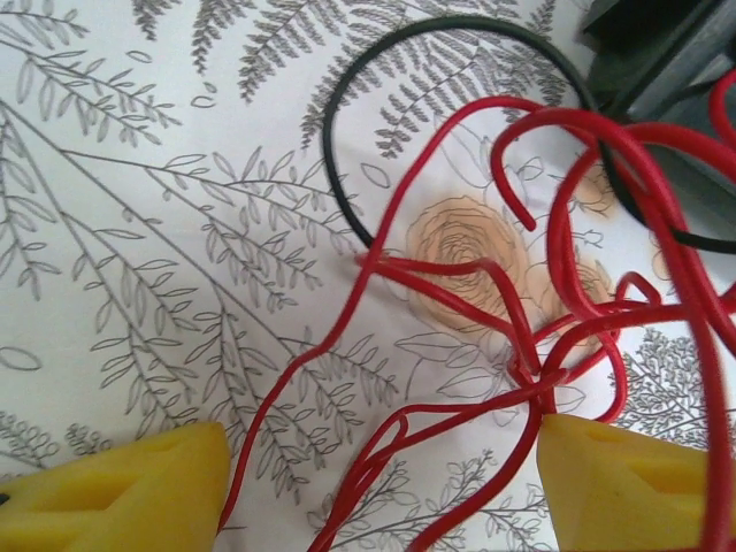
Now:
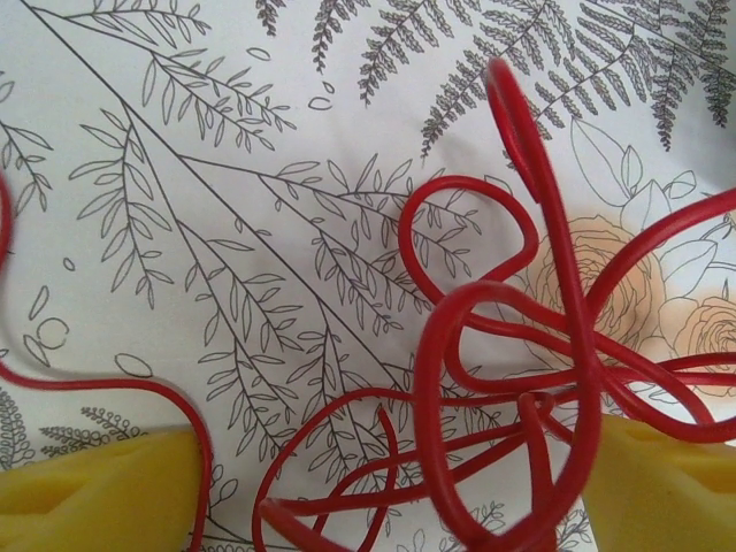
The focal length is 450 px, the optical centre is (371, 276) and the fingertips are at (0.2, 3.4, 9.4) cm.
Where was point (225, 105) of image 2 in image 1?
[108, 103]
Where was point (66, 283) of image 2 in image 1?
out of view
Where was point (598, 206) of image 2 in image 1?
[464, 188]
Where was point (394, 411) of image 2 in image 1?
[295, 382]
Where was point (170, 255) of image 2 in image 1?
[56, 246]
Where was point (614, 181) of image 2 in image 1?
[476, 166]
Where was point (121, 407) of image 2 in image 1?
[5, 403]
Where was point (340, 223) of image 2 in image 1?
[229, 210]
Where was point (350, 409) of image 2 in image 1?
[251, 384]
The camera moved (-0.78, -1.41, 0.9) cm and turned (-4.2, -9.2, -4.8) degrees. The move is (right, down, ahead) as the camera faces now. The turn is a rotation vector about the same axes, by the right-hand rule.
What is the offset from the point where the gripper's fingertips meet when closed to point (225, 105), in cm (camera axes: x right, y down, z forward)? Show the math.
Same point in image 1: (108, 103)
Lens distortion: small
Corrected for the turn = (108, 103) rotated by (4.2, 9.2, 4.8) degrees = (206, 61)
Disparity in y = 61 - 105 = -44 px
Pixels from centre = 61 - 276 = -215 px
Depth = (focal length * move down - pixels from centre * move ahead) / disparity = (450 * (-1.41) - (-215) * 0.9) / (-44) = (-634.5 - (-193.5)) / (-44) = -441 / (-44) = 10.0 cm
Right of the camera = (x - centre x) * depth / focal length = (225 - 371) * 10.0 / 450 = -3.2 cm
Down from the camera = (y - centre y) * depth / focal length = (105 - 276) * 10.0 / 450 = -3.8 cm
From the fingertips = (right, down, depth) - fingertips = (-3.2, -3.8, 10.0) - (0.2, 3.4, 9.4) = (-3.4, -7.2, 0.6) cm
Between the fingers? no
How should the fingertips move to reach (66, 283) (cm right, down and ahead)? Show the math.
Same point in image 1: out of view, so can't triangulate
Depth ~ 8.9 cm
Right of the camera = (x - centre x) * depth / focal length = (66 - 371) * 8.9 / 450 = -6.0 cm
Down from the camera = (y - centre y) * depth / focal length = (283 - 276) * 8.9 / 450 = 0.1 cm
From the fingertips = (right, down, depth) - fingertips = (-6.0, 0.1, 8.9) - (0.2, 3.4, 9.4) = (-6.2, -3.3, -0.5) cm
Between the fingers? no
